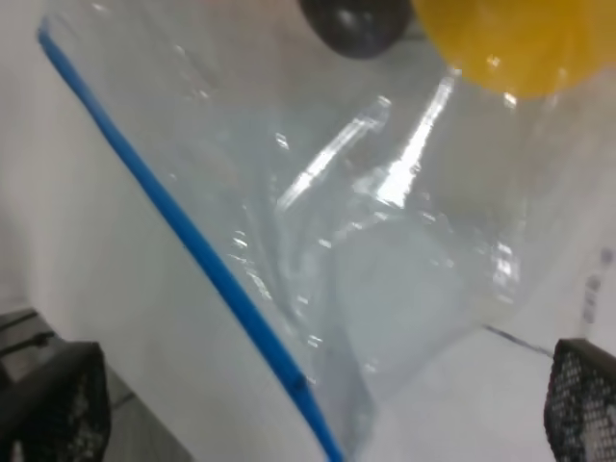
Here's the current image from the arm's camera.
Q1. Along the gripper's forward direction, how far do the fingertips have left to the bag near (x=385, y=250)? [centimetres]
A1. 14.1 centimetres

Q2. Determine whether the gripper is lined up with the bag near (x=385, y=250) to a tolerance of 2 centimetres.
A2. no

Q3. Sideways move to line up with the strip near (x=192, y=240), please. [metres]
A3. 0.076 metres to the left

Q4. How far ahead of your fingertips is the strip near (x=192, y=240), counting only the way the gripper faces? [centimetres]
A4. 24.0 centimetres

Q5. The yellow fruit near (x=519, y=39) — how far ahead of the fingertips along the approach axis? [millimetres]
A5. 115 millimetres

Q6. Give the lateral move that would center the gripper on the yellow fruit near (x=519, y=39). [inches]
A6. 2.8 inches to the right

